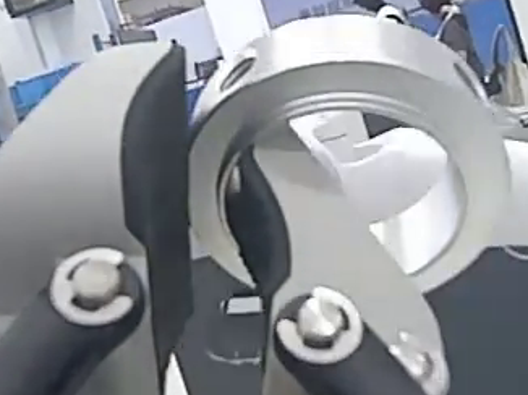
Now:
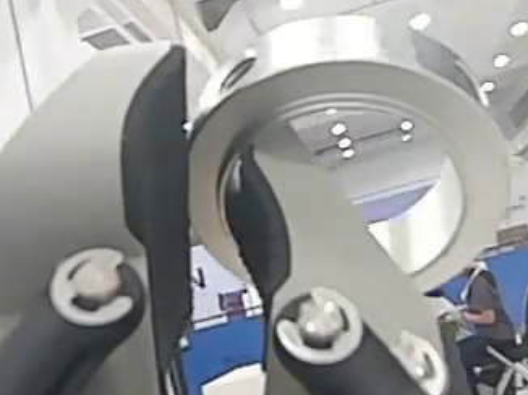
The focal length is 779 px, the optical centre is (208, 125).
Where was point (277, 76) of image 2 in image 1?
moved
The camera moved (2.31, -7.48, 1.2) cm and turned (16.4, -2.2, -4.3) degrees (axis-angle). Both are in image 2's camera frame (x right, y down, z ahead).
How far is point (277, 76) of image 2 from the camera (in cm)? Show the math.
In image 1: it moved, so can't triangulate
Depth ≈ 10.9 cm
